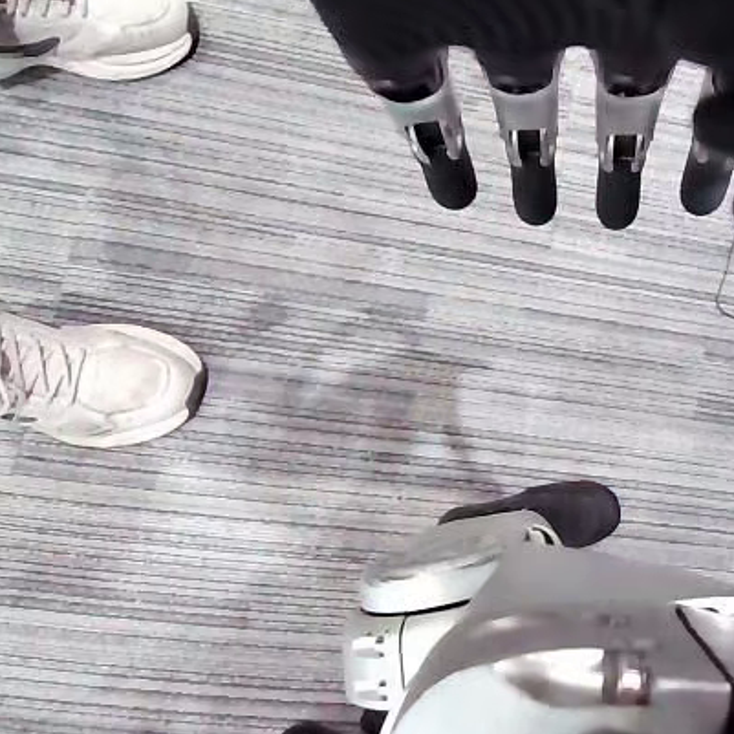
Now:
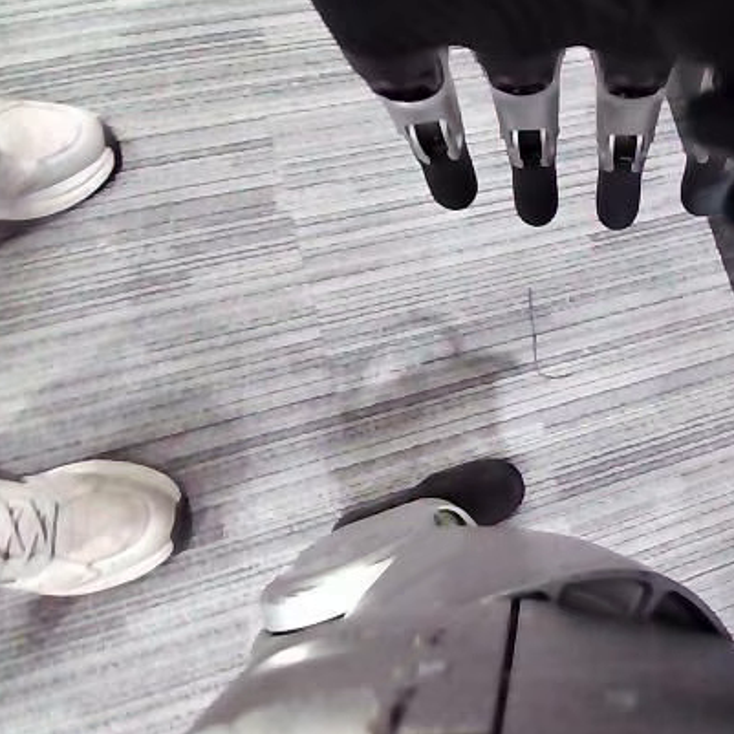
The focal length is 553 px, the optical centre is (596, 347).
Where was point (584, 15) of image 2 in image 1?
on the gripper
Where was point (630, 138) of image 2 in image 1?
on the gripper
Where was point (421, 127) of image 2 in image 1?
on the gripper
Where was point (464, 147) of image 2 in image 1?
on the gripper
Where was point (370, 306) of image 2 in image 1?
hidden
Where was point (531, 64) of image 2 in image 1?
on the gripper
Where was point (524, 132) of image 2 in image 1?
on the gripper
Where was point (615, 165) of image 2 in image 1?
on the gripper
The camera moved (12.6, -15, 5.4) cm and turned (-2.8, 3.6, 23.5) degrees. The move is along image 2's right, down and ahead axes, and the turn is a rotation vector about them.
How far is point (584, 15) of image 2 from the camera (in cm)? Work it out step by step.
Match in image 1: it moves with the camera, so can't triangulate
Depth by eye ≈ 7.6 cm
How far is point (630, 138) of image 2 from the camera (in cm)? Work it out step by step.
Match in image 1: it moves with the camera, so can't triangulate
Depth by eye ≈ 15.7 cm
